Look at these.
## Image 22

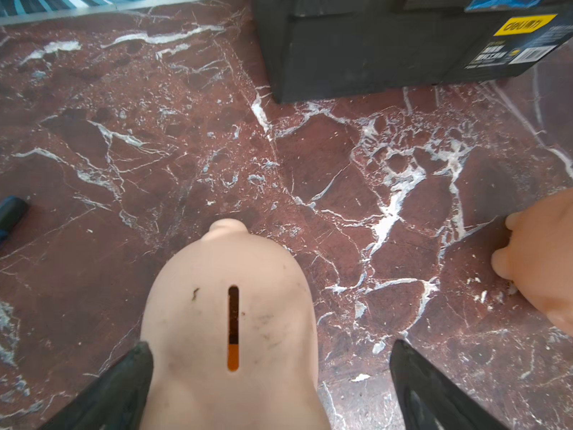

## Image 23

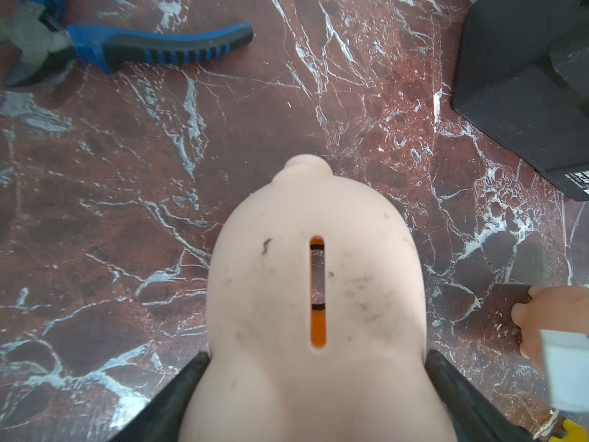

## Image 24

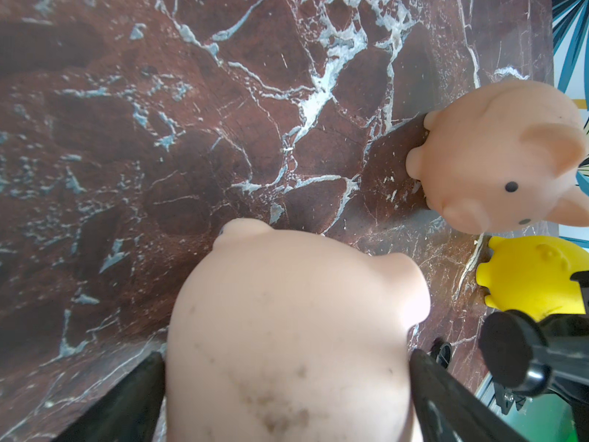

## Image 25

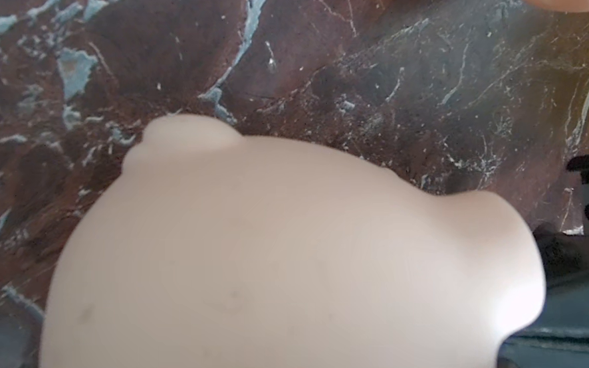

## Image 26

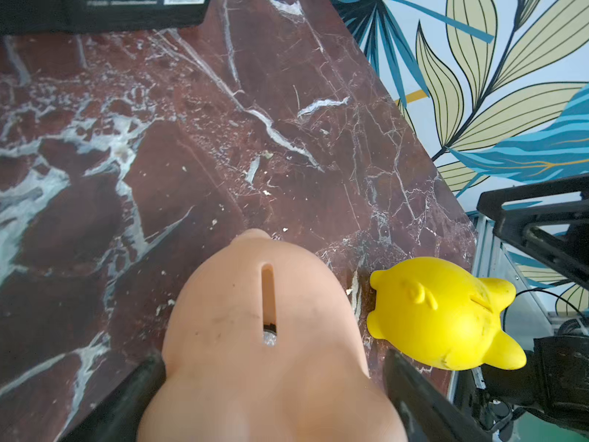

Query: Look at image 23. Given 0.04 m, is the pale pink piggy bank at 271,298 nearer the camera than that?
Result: No
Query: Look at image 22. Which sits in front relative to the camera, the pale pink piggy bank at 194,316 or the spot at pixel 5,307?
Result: The pale pink piggy bank at 194,316
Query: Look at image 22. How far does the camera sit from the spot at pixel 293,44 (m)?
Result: Approx. 0.186 m
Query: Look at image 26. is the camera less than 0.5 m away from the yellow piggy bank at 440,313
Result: Yes
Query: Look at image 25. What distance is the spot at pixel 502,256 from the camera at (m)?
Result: Approx. 0.092 m
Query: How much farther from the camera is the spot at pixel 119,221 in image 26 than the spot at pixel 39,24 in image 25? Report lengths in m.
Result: 0.055 m
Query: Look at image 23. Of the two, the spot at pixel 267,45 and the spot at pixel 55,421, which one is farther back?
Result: The spot at pixel 267,45
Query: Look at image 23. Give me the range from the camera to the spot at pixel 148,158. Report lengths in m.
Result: Approx. 0.178 m
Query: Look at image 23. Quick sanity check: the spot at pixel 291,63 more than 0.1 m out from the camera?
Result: Yes
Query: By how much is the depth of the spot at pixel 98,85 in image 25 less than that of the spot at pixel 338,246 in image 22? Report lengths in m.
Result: 0.101 m
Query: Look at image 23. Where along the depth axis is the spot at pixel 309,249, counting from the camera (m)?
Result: Approx. 0.088 m
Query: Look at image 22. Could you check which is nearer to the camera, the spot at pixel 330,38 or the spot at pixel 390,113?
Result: The spot at pixel 330,38
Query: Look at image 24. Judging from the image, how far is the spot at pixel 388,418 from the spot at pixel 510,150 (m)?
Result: Approx. 0.182 m
